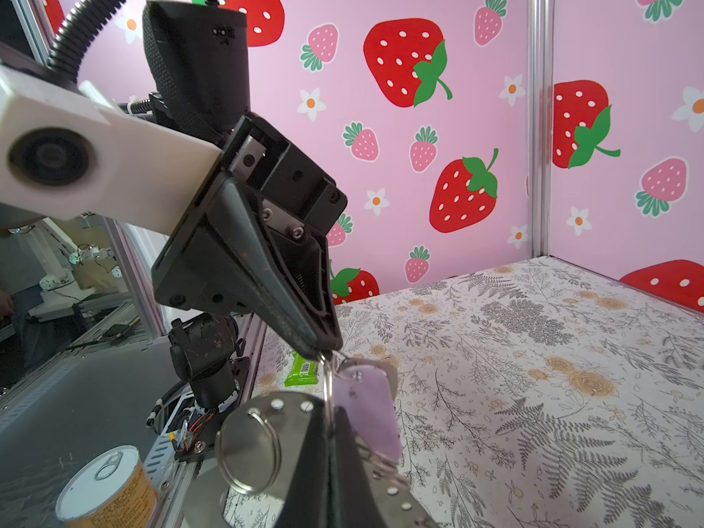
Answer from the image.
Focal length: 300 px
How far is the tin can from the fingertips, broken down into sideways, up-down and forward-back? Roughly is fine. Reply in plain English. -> 0.22 metres to the left, 0.25 metres down and 0.10 metres forward, relative to the hand.
